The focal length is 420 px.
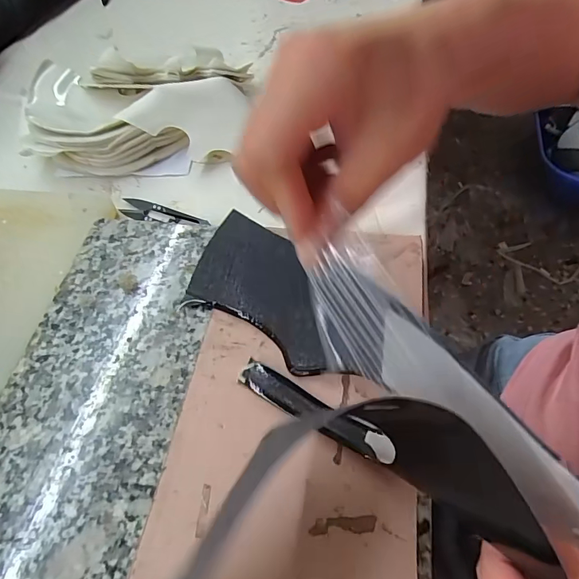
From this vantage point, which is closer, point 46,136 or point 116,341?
point 116,341

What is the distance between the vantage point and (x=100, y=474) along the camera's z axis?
25.1cm

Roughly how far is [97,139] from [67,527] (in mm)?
340

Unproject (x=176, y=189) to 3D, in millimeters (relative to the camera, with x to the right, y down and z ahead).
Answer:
(-113, -100, 424)

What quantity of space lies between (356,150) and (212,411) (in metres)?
0.18

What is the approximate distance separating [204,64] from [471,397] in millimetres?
466

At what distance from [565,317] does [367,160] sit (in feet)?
3.73

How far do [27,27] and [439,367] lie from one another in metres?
0.77

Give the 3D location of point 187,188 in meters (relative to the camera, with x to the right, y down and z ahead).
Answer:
(-0.102, -0.101, 0.423)

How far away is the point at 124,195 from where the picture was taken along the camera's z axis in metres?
0.42

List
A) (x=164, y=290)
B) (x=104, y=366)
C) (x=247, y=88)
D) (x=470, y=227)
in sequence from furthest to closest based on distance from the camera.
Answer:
(x=470, y=227), (x=247, y=88), (x=164, y=290), (x=104, y=366)

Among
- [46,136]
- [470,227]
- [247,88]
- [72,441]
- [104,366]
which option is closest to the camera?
[72,441]

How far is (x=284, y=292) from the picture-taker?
11.12 inches

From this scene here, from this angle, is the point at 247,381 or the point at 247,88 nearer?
the point at 247,381

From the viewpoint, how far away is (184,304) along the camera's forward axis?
0.31m

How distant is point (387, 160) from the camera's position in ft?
0.60

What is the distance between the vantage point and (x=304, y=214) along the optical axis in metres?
0.19

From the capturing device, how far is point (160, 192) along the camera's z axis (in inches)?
16.71

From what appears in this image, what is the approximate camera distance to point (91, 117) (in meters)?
0.44

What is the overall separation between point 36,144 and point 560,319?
1174 millimetres

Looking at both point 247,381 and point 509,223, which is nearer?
point 247,381

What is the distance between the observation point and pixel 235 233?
31.4cm

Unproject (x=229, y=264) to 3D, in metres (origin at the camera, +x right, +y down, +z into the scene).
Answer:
(-0.044, -0.018, 0.310)
